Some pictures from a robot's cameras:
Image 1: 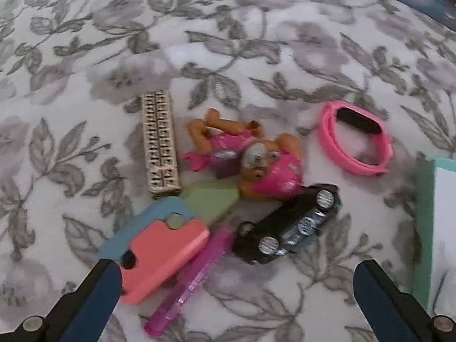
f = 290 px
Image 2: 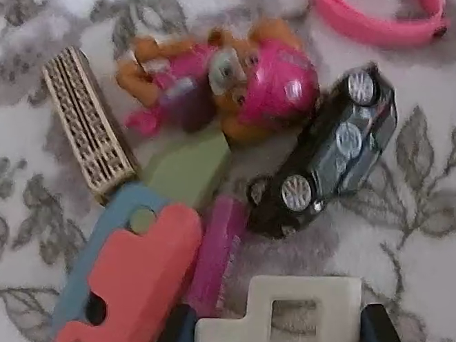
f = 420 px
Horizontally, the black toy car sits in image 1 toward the right.
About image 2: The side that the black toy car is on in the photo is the right.
